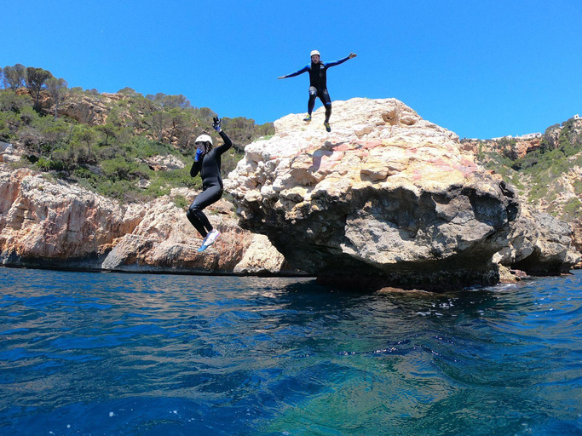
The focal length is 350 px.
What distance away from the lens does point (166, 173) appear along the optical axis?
99.6ft

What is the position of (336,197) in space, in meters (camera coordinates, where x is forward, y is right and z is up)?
(8.75, 1.11, 0.49)

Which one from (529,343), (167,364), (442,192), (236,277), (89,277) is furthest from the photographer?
(236,277)

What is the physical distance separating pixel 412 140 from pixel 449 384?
288 inches

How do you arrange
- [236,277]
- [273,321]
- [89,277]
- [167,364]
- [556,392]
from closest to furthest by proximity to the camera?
[556,392], [167,364], [273,321], [89,277], [236,277]

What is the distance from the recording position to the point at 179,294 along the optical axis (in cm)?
975

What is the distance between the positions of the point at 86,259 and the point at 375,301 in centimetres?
1818

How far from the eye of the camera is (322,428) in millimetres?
2486

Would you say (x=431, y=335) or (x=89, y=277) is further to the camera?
(x=89, y=277)

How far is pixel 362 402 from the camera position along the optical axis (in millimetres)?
2897

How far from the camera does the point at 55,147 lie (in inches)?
1052

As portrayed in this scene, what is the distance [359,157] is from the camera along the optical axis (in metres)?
9.18

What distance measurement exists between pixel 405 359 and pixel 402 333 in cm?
125

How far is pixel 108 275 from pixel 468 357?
16605mm

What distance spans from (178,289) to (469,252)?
8.47 meters

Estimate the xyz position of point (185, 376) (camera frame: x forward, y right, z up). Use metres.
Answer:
(3.27, -0.98, -1.48)

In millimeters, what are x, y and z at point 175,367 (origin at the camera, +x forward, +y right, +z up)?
(3494, -1145, -1488)

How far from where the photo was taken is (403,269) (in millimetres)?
9407

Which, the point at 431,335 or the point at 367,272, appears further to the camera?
the point at 367,272

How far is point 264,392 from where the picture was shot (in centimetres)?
303

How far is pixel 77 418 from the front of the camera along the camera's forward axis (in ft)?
7.96

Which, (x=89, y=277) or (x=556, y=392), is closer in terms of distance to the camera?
(x=556, y=392)

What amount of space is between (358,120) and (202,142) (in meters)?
5.61
